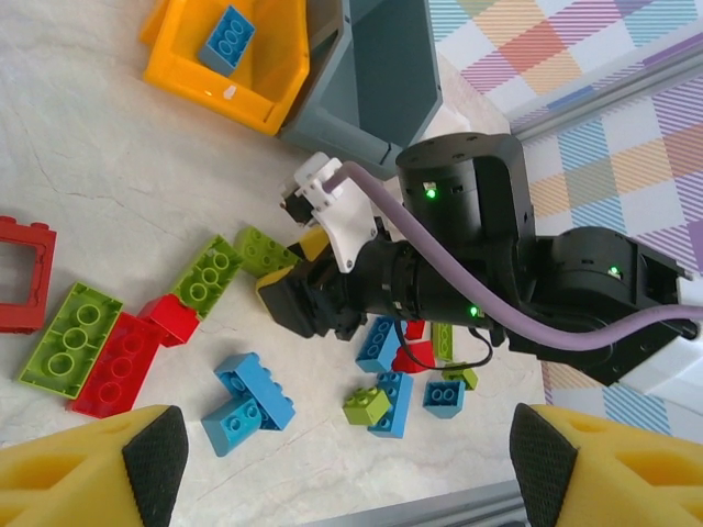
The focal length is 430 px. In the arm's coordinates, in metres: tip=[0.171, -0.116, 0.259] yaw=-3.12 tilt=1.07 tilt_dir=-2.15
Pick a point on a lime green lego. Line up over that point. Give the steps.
Lime green lego: at (62, 361)
Where the gripper would land: (50, 426)
Gap right in the image ≈ -0.005 m (measured in the arm's xy plane; from this camera angle, the point appears right of the landing spot)
Gap up in the image ≈ 0.036 m
Image right, in the arm's axes = (cos(yaw), sin(yaw)) = (cos(-3.12), sin(-3.12)) = (-1.000, -0.022)
Image up, in the arm's axes = (-sin(yaw), cos(yaw)) = (0.022, -1.000)
Move = gap right × image right + gap up × image up = -0.005 × (-1.000, -0.022) + 0.036 × (0.022, -1.000) = (0.006, -0.036) m
Goal = tip + move = (0.171, -0.116) + (0.006, -0.036) = (0.177, -0.152) m
Distance to move = √(0.006² + (-0.036)²) = 0.036 m
Already lined up (within 0.02 m)? 0.036 ≥ 0.02, so no
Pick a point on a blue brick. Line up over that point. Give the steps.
Blue brick: at (223, 49)
Where the gripper would land: (50, 426)
Gap right in the image ≈ 0.064 m
Gap up in the image ≈ 0.321 m
Image right, in the arm's axes = (cos(yaw), sin(yaw)) = (cos(-3.12), sin(-3.12)) = (-1.000, -0.022)
Image up, in the arm's axes = (-sin(yaw), cos(yaw)) = (0.022, -1.000)
Move = gap right × image right + gap up × image up = 0.064 × (-1.000, -0.022) + 0.321 × (0.022, -1.000) = (-0.057, -0.322) m
Goal = tip + move = (0.171, -0.116) + (-0.057, -0.322) = (0.114, -0.438) m
Distance to move = √((-0.057)² + (-0.322)²) = 0.327 m
Already lined up (within 0.02 m)? 0.327 ≥ 0.02, so no
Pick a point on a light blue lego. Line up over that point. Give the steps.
Light blue lego: at (393, 383)
Where the gripper would land: (50, 426)
Gap right in the image ≈ 0.294 m
Gap up in the image ≈ 0.042 m
Image right, in the arm's axes = (cos(yaw), sin(yaw)) = (cos(-3.12), sin(-3.12)) = (-1.000, -0.022)
Image up, in the arm's axes = (-sin(yaw), cos(yaw)) = (0.022, -1.000)
Move = gap right × image right + gap up × image up = 0.294 × (-1.000, -0.022) + 0.042 × (0.022, -1.000) = (-0.293, -0.048) m
Goal = tip + move = (0.171, -0.116) + (-0.293, -0.048) = (-0.122, -0.164) m
Distance to move = √((-0.293)² + (-0.048)²) = 0.297 m
Already lined up (within 0.02 m)? 0.297 ≥ 0.02, so no
